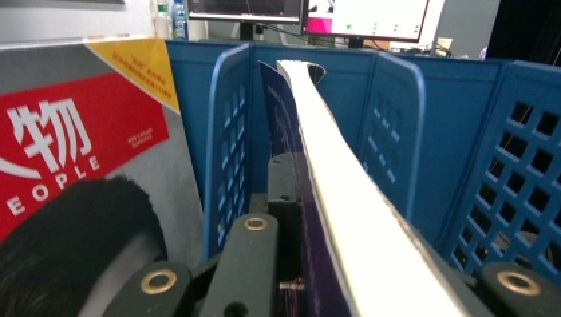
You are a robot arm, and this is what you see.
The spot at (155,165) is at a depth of 18.7 centimetres.
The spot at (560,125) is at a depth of 14.5 centimetres.
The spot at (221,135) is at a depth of 13.2 centimetres.
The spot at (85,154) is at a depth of 13.9 centimetres.
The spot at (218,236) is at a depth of 14.1 centimetres.
